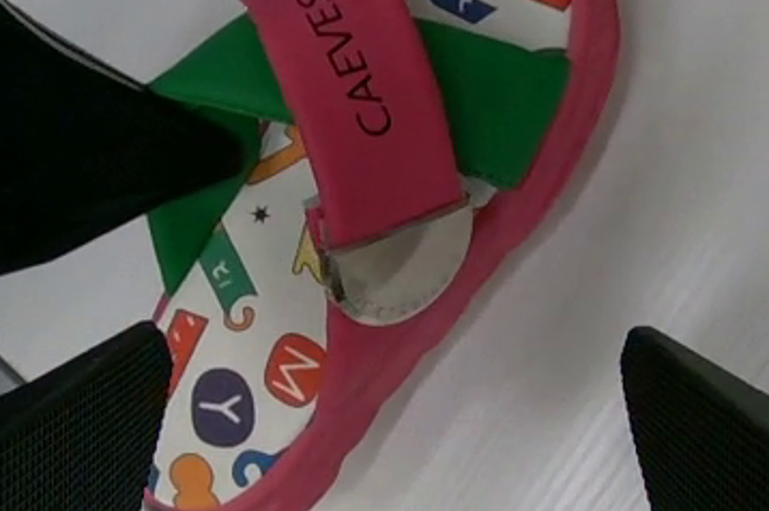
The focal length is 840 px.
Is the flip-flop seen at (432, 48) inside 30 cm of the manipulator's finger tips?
yep
